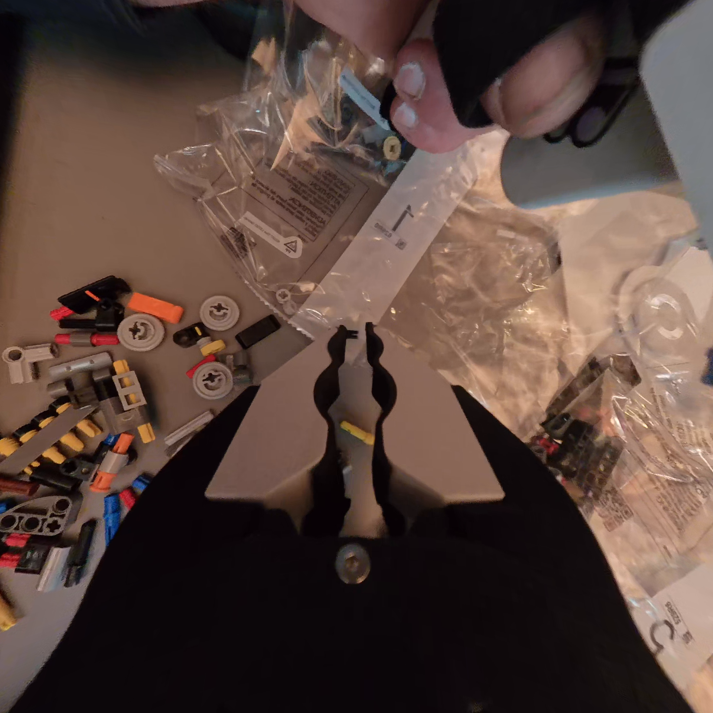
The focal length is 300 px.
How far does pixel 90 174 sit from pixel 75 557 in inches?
7.12

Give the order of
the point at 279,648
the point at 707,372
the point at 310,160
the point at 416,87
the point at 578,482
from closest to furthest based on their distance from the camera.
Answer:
the point at 279,648 → the point at 707,372 → the point at 416,87 → the point at 578,482 → the point at 310,160

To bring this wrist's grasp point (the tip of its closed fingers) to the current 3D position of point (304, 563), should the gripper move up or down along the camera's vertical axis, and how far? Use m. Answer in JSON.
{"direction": "down", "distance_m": 0.049}

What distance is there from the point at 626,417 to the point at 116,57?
1.150 ft

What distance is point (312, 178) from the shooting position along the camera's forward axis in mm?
181

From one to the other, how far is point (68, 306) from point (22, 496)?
3.26 inches

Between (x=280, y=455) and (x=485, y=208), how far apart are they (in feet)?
0.695

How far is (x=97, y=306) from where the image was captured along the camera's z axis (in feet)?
0.458

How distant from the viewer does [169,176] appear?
0.162 metres

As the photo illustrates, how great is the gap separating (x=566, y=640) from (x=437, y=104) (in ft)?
0.477

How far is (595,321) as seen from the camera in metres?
0.217

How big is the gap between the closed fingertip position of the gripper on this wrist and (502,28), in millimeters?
110

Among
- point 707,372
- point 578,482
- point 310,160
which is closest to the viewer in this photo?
point 707,372

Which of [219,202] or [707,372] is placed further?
[219,202]

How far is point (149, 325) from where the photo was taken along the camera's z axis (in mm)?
146

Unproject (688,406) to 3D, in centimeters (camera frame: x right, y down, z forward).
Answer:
(22.0, 3.3, 19.8)

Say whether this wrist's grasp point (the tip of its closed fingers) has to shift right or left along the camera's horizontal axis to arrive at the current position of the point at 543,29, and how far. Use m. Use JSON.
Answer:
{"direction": "right", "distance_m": 0.033}

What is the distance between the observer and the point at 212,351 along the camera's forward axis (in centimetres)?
15.3

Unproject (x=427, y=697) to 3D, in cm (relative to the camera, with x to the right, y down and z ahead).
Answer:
(0.9, 4.2, 3.7)

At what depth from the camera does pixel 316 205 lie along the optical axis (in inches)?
7.07

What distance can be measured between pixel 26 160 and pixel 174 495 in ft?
0.639

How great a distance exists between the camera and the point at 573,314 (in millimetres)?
214

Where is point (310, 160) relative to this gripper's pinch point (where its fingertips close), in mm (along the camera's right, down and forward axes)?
(-29, -104, 29)

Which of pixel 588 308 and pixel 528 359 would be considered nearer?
pixel 528 359

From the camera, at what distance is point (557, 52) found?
56mm

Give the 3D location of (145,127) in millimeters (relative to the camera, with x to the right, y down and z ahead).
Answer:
(-115, -125, 163)

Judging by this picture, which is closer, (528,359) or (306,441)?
(306,441)
